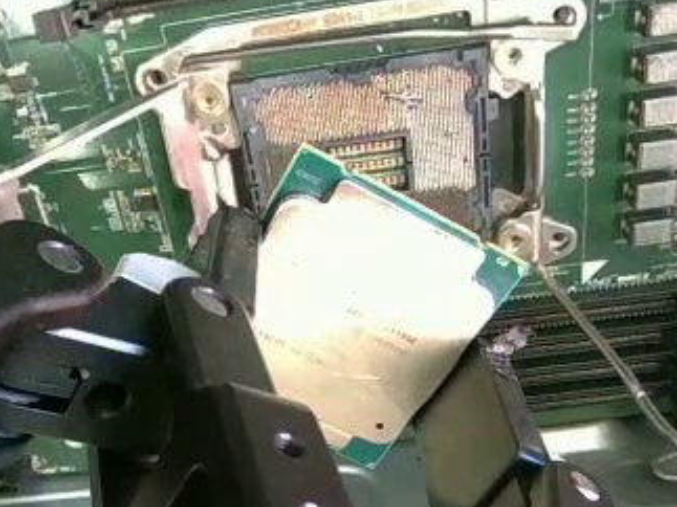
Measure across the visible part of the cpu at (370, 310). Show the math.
Physical span ≈ 4.5 cm
Edge pixels: (260, 224), (450, 372)
Span in pixels = √((450 - 260)² + (372 - 224)²) = 241 px
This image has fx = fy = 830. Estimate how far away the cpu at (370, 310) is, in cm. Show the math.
Depth = focal length × physical span / span in pixels = 830 × 4.5 / 241 = 15.5 cm
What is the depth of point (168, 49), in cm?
19.0
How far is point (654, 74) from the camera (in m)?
0.184
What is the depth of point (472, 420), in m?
0.142
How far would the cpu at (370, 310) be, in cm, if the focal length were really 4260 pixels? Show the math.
Depth = focal length × physical span / span in pixels = 4260 × 4.5 / 241 = 79.5 cm
